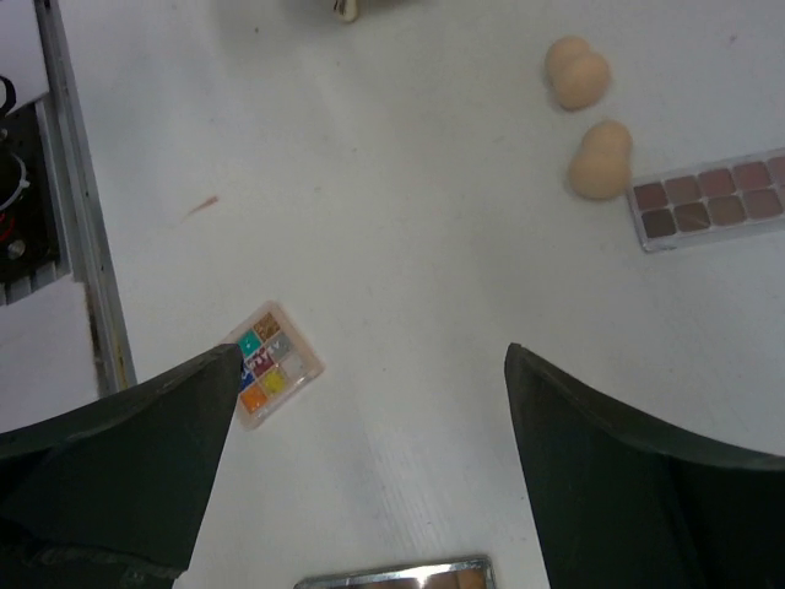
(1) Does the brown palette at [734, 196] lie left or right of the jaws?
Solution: Right
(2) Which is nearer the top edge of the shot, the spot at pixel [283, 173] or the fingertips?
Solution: The spot at pixel [283, 173]
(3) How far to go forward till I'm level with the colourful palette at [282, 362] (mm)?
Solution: ~113 millimetres
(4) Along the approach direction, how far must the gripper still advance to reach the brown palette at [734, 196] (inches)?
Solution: ~6.7 inches
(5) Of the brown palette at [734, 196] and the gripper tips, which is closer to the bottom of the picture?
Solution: The gripper tips
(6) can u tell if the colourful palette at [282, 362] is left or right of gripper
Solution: Left
